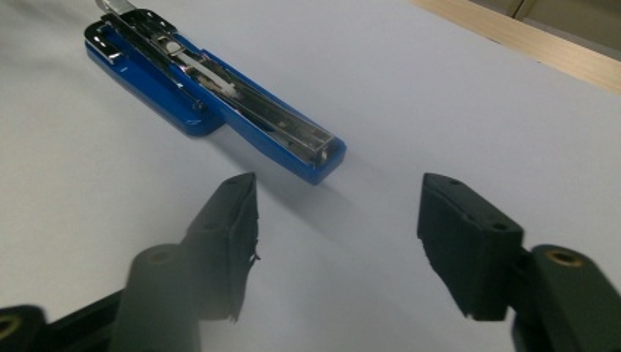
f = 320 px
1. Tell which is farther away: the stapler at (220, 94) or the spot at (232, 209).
the stapler at (220, 94)
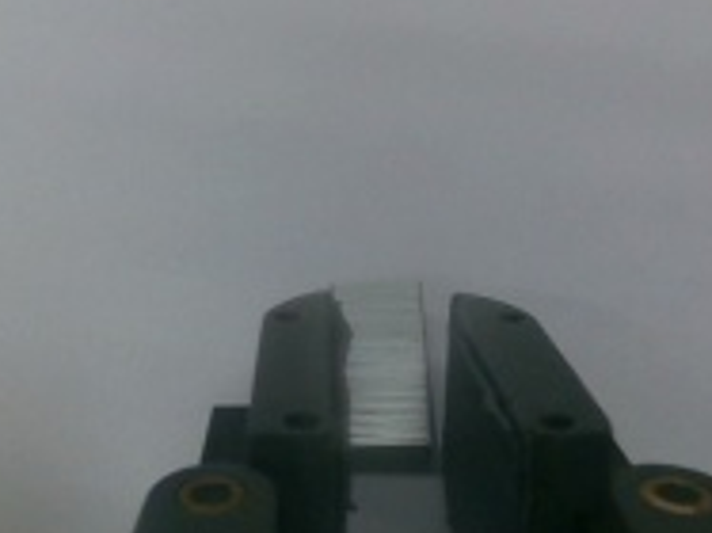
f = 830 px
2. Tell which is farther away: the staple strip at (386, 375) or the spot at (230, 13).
the spot at (230, 13)
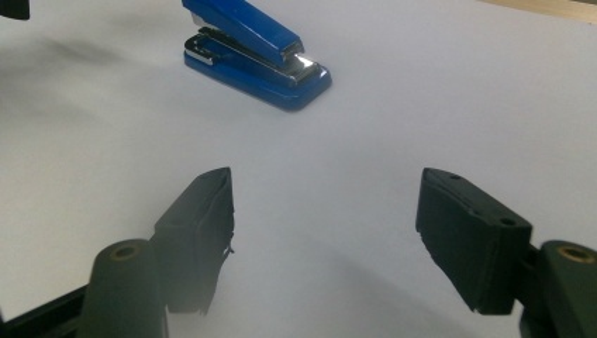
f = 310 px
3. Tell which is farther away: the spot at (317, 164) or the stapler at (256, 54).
the stapler at (256, 54)
